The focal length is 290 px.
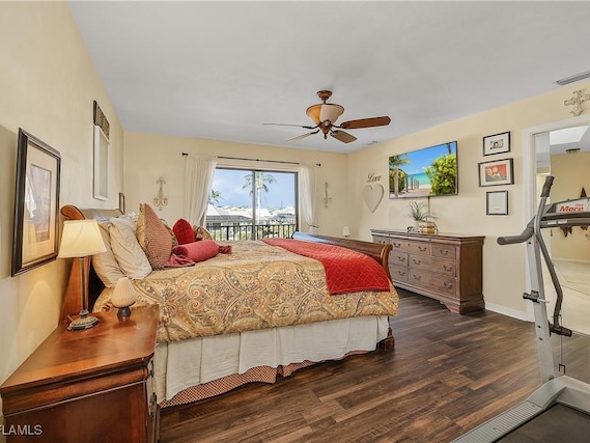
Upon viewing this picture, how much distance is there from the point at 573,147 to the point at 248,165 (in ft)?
21.1

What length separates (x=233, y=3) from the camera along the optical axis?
189 centimetres

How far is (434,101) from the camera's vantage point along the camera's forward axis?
11.5 ft

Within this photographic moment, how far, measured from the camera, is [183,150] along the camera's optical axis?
5.15 metres

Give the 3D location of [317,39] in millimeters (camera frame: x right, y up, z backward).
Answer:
(177, 1396, -2260)

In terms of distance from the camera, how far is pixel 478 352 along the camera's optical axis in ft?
8.39

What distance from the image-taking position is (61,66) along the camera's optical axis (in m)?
1.83

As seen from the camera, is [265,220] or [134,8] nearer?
[134,8]

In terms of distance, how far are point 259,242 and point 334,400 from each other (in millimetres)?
2221

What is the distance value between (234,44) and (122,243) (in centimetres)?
172

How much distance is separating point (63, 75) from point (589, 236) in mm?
9327

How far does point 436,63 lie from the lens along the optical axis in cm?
262

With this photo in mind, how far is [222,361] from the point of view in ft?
6.83

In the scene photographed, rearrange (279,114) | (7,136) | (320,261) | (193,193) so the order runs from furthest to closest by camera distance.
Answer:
(193,193), (279,114), (320,261), (7,136)

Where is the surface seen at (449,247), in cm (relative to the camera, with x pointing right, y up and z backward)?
(199, -33, -374)

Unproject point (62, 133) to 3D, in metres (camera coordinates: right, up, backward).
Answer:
(-1.42, 0.54, -1.85)

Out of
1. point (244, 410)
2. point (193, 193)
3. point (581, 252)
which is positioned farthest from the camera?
point (581, 252)

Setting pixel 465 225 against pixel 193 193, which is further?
pixel 193 193

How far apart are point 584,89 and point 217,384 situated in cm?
433

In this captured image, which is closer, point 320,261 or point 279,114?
point 320,261

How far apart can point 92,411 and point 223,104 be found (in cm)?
334

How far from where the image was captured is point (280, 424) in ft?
5.69

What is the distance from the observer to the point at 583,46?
2292mm
